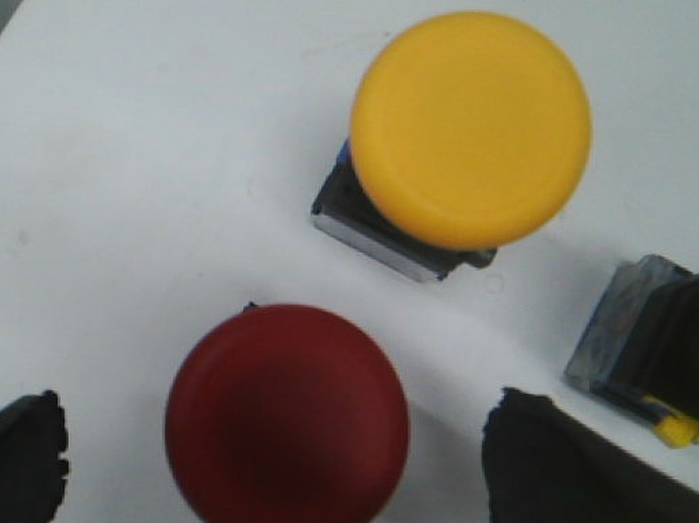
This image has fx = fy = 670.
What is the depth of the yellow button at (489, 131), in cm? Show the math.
Actual size ≈ 3.8 cm
Endpoints: (350, 131), (589, 131)
Apparent size = 589 - 350 = 239 px
Depth = focal length · actual size / apparent size = 670 · 3.8 / 239 = 10.7 cm
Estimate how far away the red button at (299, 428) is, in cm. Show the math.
Actual size ≈ 3.8 cm
Endpoints: (166, 428), (408, 428)
Apparent size = 408 - 166 = 242 px
Depth = focal length · actual size / apparent size = 670 · 3.8 / 242 = 10.5 cm
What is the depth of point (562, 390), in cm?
18.0
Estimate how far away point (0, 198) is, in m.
0.18
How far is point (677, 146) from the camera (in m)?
0.18
